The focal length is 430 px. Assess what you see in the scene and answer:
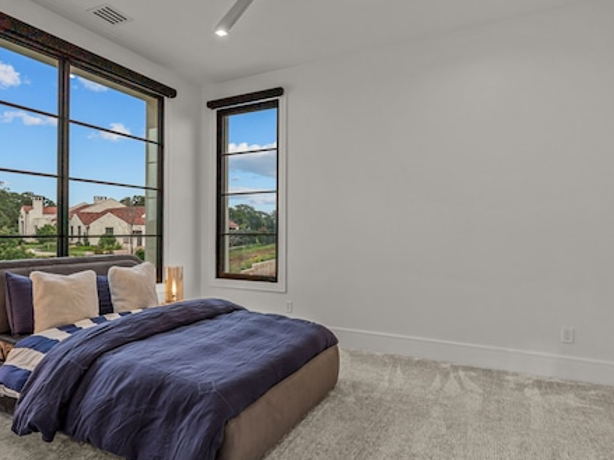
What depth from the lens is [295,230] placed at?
15.3ft

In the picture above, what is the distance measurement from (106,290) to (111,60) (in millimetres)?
2182

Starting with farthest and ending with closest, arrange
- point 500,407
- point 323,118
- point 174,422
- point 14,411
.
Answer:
point 323,118
point 500,407
point 14,411
point 174,422

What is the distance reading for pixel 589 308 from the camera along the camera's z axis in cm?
355

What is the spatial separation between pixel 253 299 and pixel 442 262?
2063mm

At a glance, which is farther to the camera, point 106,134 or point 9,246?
point 106,134

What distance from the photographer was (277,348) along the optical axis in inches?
98.2

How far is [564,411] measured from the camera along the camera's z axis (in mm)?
2941

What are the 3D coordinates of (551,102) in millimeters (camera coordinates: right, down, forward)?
(1918, -1008, 3668)

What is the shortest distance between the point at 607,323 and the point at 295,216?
2762mm

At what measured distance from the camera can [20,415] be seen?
6.92 ft

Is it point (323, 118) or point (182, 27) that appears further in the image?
point (323, 118)

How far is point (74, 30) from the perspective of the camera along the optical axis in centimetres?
356

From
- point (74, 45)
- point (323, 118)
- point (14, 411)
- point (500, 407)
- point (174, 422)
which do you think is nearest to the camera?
point (174, 422)

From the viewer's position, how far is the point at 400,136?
4.19 metres

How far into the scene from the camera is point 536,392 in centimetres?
328

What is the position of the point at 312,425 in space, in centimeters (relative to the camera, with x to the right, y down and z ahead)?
(2, 115, 256)

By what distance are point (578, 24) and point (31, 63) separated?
14.2ft

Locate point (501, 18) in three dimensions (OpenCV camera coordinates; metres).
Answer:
(1.59, -1.75, 3.79)

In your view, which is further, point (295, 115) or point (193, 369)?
point (295, 115)

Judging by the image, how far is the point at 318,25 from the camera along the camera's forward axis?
12.4 ft

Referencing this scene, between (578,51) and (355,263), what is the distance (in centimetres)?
247

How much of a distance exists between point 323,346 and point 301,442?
691 millimetres
